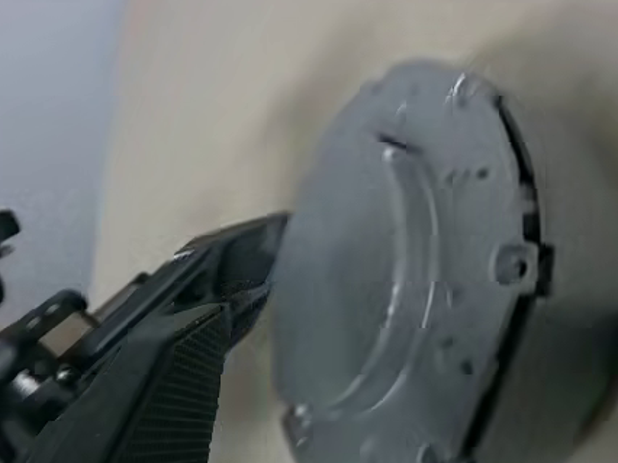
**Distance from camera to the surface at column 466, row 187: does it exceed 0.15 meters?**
No.

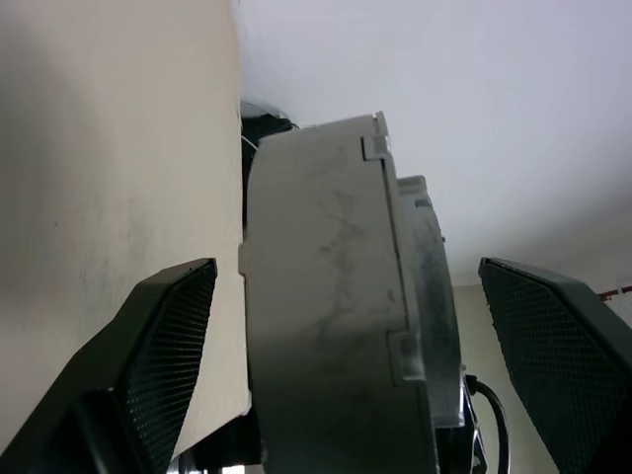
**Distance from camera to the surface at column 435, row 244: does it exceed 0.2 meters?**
No.

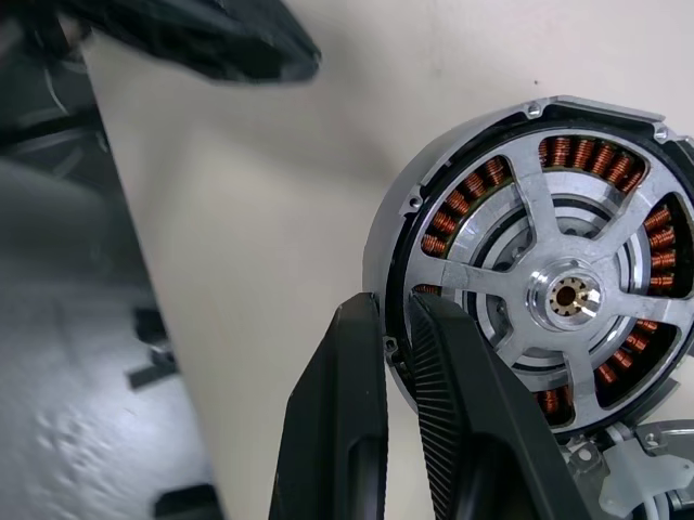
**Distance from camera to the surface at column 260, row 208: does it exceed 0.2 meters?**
No.

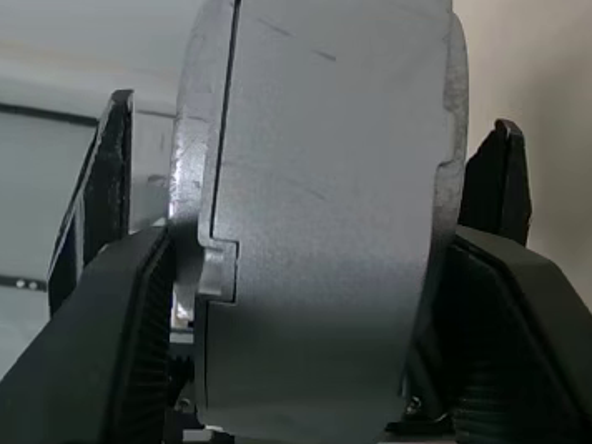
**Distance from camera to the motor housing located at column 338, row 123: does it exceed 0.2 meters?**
No.

